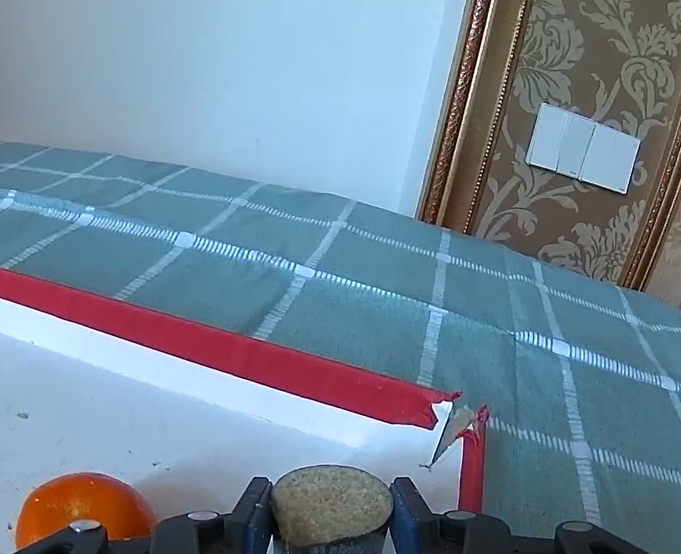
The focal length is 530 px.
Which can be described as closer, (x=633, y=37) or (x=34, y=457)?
(x=34, y=457)

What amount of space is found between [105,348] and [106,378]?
14 millimetres

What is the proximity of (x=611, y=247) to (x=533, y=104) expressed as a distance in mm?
263

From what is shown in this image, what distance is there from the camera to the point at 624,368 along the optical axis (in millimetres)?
336

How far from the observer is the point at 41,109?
2.329ft

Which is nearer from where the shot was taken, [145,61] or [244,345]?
[244,345]

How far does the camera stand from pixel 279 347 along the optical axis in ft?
0.708

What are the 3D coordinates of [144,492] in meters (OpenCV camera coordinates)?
(-0.072, 0.076, 0.174)

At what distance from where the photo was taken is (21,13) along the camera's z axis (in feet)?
2.096

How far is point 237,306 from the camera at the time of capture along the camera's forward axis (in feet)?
1.028

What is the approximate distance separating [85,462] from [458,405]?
7.14 inches

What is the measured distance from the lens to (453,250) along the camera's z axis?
459mm

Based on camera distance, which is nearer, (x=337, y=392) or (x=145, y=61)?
(x=337, y=392)

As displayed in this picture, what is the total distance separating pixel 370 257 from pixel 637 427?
227 mm

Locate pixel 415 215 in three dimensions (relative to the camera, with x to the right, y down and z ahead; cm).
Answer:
(10.1, -8.6, 72.5)

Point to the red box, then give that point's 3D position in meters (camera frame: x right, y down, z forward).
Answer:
[220,343], at (-0.050, 0.027, 0.219)

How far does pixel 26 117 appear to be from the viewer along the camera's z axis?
0.712 metres

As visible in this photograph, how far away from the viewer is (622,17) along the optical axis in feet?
2.026
